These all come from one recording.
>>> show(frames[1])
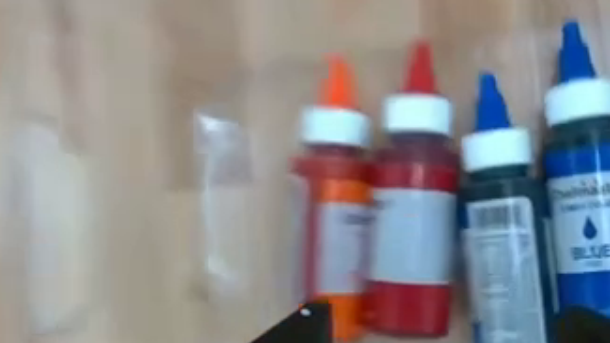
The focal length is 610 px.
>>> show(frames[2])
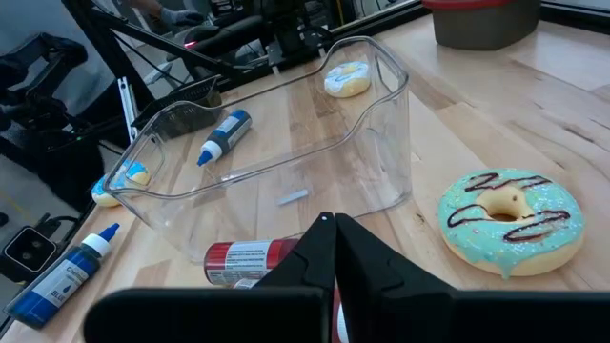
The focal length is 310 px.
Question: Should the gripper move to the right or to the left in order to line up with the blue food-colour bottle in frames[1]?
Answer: right

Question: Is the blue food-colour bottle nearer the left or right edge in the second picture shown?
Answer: left

